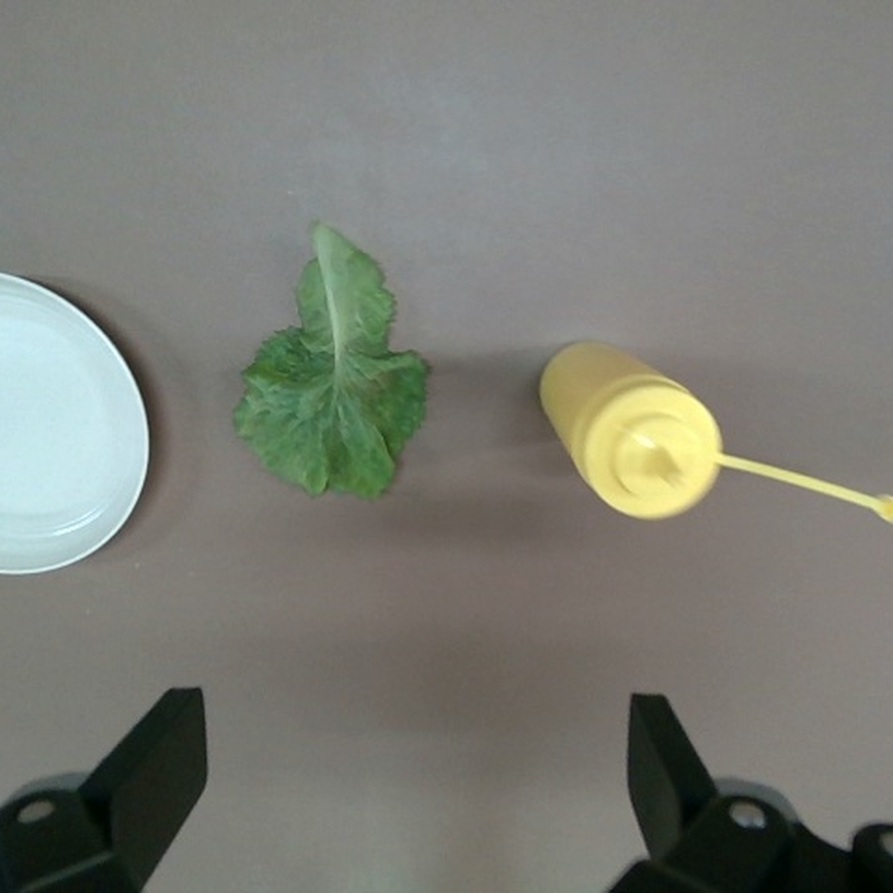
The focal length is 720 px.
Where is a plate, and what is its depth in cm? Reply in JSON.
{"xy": [10, 423], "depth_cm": 47.1}
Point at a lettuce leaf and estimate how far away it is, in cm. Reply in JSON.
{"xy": [328, 413], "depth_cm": 46.0}
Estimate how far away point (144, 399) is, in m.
0.47
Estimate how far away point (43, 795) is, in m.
0.11
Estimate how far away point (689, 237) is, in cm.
45.3
